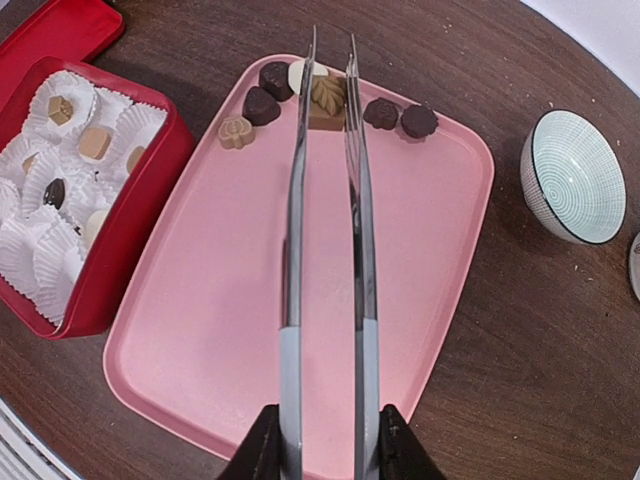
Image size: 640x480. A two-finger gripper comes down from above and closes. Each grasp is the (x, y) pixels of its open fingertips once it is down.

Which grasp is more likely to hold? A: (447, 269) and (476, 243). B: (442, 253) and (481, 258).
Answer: B

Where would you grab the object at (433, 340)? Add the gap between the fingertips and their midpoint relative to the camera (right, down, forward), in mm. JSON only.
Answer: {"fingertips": [[443, 255], [480, 262]], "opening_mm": 32, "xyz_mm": [104, 17, 244]}

